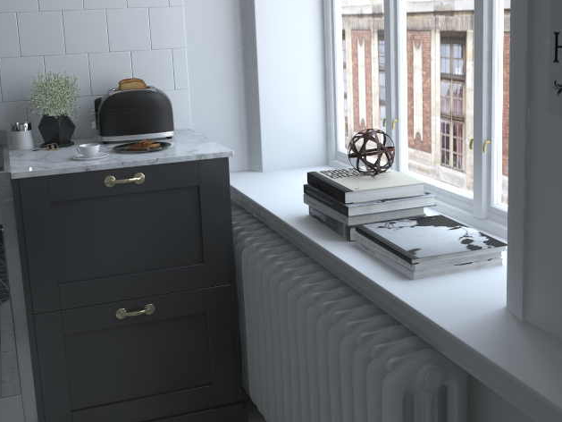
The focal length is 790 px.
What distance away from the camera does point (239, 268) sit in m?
2.86

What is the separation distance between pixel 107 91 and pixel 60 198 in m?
0.62

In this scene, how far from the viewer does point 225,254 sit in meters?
2.79

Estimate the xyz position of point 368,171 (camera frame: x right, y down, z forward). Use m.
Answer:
(0.28, -0.13, 2.50)

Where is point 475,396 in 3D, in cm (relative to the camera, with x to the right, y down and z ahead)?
(46, 44, 190)

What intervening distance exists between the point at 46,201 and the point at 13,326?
43 cm

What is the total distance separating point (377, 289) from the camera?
1.98 meters

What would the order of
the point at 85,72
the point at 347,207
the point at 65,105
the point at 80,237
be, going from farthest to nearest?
the point at 85,72, the point at 65,105, the point at 80,237, the point at 347,207

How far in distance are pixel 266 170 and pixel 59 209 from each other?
3.36 feet

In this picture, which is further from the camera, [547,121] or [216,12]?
[216,12]

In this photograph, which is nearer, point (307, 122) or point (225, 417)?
point (225, 417)

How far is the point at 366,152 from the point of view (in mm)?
2533

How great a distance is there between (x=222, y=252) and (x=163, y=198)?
28cm

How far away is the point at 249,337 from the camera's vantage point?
2.85 meters

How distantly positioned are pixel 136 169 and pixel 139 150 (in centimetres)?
19

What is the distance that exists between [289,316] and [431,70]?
929mm

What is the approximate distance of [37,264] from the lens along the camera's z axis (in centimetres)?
258

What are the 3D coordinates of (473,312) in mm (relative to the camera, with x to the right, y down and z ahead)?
(417, 218, 1724)

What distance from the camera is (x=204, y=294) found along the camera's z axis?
2792 millimetres

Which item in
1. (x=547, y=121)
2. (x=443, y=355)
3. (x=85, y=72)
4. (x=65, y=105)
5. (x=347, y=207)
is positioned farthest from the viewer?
(x=85, y=72)

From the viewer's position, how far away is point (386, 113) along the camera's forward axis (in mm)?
2846

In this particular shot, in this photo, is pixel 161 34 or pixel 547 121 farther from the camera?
pixel 161 34

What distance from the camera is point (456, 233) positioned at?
2128 mm
